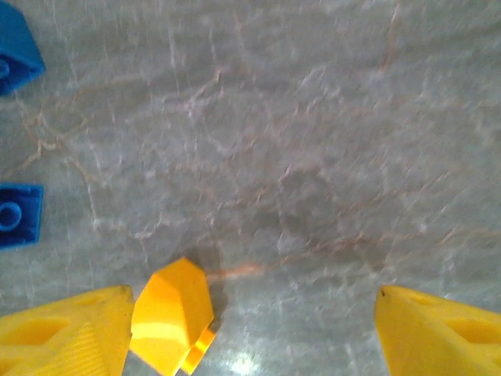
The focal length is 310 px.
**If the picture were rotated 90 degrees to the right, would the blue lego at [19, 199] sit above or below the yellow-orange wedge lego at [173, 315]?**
above

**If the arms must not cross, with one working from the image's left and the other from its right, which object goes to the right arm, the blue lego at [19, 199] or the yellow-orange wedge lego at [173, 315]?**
the yellow-orange wedge lego

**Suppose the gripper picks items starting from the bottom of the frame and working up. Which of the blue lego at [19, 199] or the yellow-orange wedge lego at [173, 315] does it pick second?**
the blue lego

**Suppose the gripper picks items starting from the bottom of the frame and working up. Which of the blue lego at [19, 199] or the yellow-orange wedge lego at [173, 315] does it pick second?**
the blue lego

